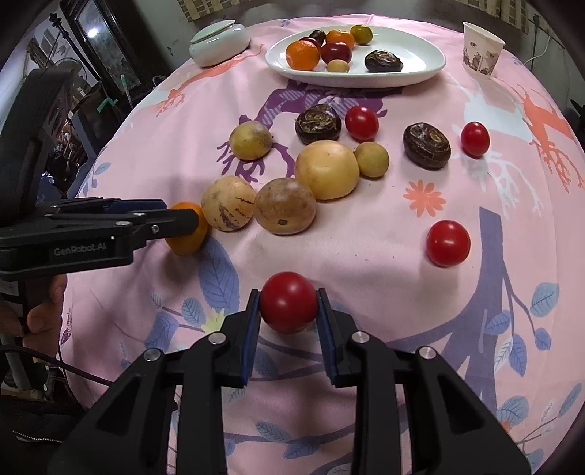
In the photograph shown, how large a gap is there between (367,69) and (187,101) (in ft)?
0.94

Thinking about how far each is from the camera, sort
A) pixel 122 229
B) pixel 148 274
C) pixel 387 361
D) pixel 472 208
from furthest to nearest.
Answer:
pixel 148 274, pixel 472 208, pixel 122 229, pixel 387 361

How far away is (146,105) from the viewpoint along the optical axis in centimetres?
35.7

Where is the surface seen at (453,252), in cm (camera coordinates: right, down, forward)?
(9.6, 0.8, 10.7)

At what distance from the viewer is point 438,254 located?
0.371 feet

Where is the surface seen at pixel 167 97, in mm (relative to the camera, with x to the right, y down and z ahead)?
(-252, -292, 345)

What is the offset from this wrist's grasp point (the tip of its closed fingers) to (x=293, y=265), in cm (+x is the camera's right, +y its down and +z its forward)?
(0.1, -1.8, 2.1)

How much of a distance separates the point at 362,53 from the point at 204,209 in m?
0.32

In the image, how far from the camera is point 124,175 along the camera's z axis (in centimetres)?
26.3

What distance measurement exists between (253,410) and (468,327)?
150 mm

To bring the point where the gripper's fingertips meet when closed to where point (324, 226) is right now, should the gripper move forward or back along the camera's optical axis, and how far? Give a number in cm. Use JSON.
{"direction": "forward", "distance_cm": 2.6}

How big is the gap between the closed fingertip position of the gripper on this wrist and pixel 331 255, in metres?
0.04

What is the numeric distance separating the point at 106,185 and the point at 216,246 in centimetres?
27.8

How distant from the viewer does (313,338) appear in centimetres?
12.8

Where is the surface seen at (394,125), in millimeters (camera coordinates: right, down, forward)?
(98, -106, 176)

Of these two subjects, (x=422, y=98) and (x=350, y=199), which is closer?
(x=350, y=199)

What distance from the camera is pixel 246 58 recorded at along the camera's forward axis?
12.61 inches

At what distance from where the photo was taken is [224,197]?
5.84 inches

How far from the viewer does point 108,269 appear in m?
0.20

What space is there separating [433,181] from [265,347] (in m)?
0.17

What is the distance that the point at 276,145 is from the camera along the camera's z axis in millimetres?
198

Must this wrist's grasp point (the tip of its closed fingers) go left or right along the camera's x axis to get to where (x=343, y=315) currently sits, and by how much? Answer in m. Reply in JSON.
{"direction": "right", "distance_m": 0.023}

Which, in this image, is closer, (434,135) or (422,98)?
(434,135)

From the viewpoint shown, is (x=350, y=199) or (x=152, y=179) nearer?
(x=350, y=199)

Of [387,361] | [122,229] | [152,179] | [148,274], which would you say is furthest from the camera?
[152,179]

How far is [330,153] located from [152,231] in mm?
124

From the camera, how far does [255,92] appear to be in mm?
249
